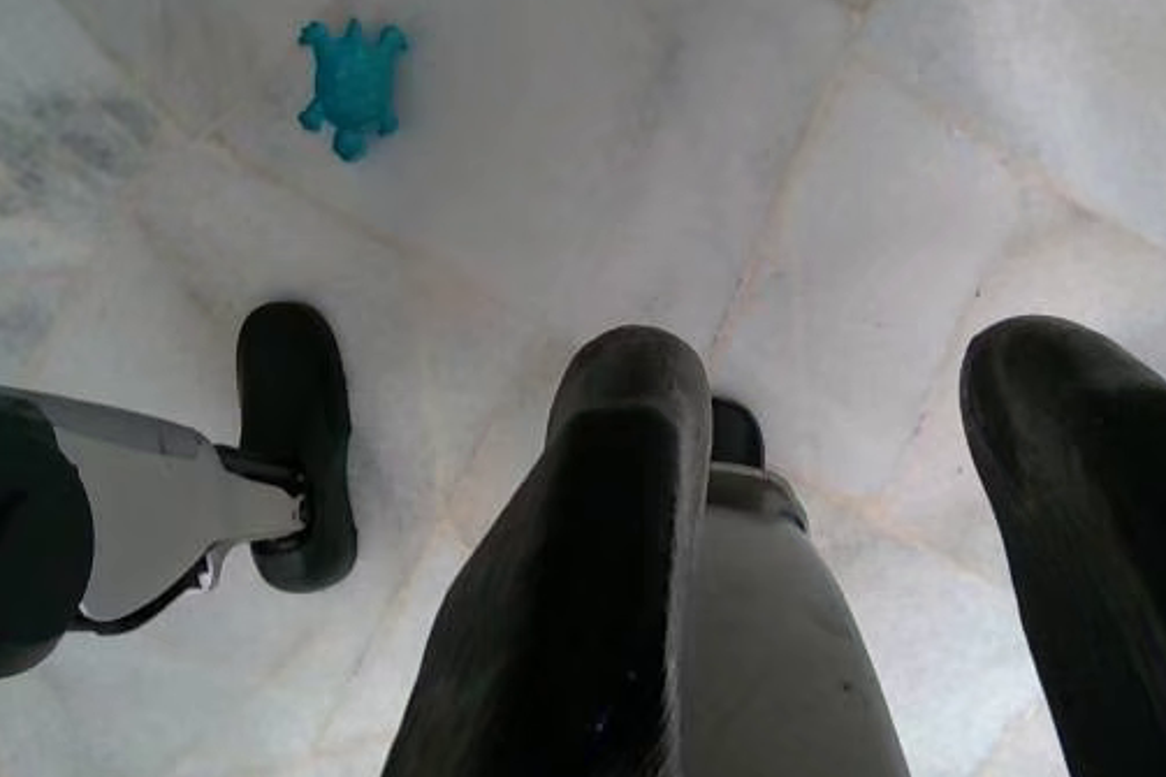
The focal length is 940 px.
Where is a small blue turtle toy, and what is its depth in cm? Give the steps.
Location: (353, 86)
Opposite edges: (353, 19), (353, 161)
Size in the image = 161 - 19 = 142 px
Actual size ≈ 9.2 cm
Distance from the camera = focal length · actual size / size in the image = 940 · 9.2 / 142 = 60.9 cm
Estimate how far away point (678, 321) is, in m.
0.625
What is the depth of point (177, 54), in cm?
62.7
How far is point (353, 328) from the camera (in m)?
0.633
